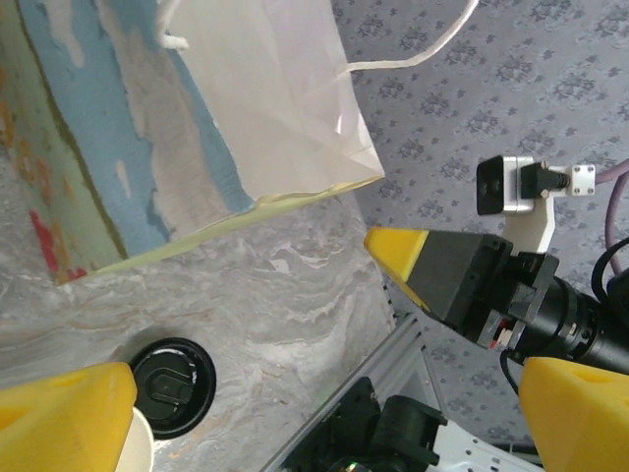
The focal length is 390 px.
How far away from the viewer does the surface at (x=394, y=301) sit?
79.2 cm
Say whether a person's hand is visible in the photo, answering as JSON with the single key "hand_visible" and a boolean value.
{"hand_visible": false}
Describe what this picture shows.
A robot's wrist camera looks down at a grey marbled surface with a painted paper bag with white cord handles, a round black lid by a pale cup, and another robot arm with a yellow tip at the right.
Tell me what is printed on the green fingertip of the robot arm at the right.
The fingertip of the robot arm at the right is yellow, not green, and no print is visible on it.
Looking at this photo, is the surface at (x=136, y=40) or the surface at (x=361, y=312) farther from where the picture was taken?
the surface at (x=361, y=312)
Report the depth value at the loose black lid at pixel (x=172, y=383).
37.1 cm
